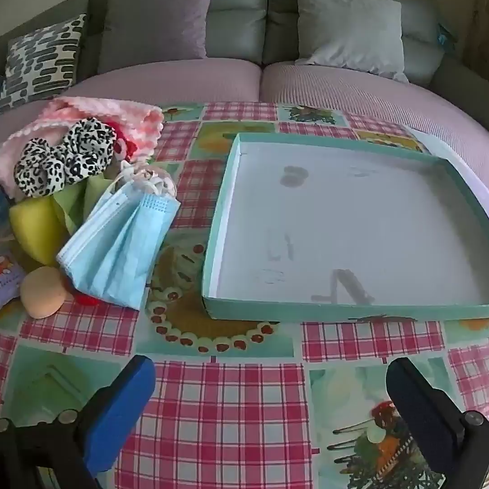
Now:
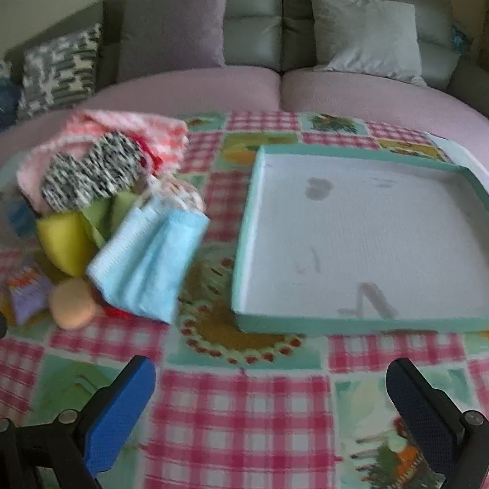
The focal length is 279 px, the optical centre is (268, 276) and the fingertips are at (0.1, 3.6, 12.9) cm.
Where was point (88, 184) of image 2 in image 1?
[61, 169]
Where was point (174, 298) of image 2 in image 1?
[144, 284]
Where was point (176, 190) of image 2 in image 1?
[149, 175]
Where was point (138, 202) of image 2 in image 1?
[110, 187]
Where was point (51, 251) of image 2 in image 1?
[23, 238]
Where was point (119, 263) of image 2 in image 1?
[90, 249]
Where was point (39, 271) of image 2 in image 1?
[11, 260]
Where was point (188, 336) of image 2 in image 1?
[158, 323]
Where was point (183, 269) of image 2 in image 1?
[153, 255]
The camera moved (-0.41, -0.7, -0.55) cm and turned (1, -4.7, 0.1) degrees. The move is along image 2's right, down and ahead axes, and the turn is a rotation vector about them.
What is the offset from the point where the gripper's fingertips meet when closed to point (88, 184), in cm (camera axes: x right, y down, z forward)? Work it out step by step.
In image 1: (61, 169)
Lens distortion: too large to triangulate
Estimated depth: about 18.2 cm
Right of the camera: about -14.6 cm
Down from the camera: about -7.5 cm
From the fingertips = (right, down, depth) - fingertips = (-14.6, -7.5, 18.2) - (0.1, 3.6, 12.9) = (-14.7, -11.1, 5.3) cm
If I closed now, would that point be between the fingertips? no
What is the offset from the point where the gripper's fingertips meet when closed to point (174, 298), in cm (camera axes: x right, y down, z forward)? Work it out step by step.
In image 1: (144, 284)
Lens distortion: small
Without the rotation = (144, 284) rotated by (-1, 4.7, -0.1) degrees = (170, 289)
Disparity in y = 289 - 298 = -9 px, too small to triangulate
Estimated depth: about 21.0 cm
Right of the camera: about -7.4 cm
Down from the camera: about 1.7 cm
From the fingertips = (right, down, depth) - fingertips = (-7.4, 1.7, 21.0) - (0.1, 3.6, 12.9) = (-7.5, -1.9, 8.1) cm
If I closed now, would that point be between the fingertips? no
